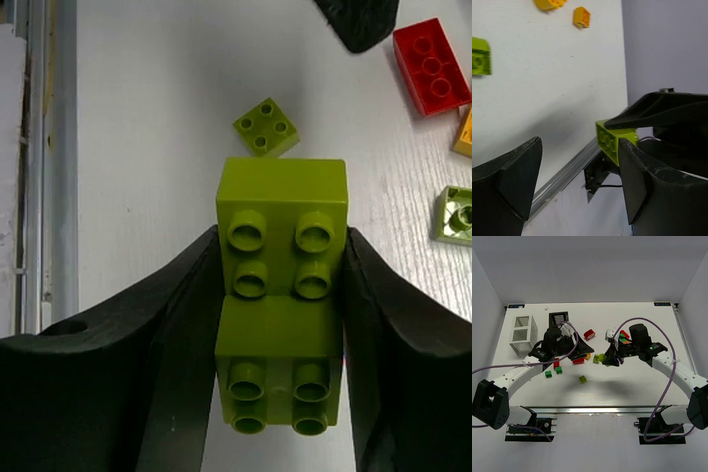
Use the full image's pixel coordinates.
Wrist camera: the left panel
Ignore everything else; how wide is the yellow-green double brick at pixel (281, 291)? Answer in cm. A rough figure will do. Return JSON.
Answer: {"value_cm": 3}
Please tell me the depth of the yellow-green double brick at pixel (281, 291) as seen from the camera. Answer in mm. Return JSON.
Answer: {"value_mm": 132}
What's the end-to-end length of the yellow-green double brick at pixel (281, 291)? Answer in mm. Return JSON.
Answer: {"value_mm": 72}
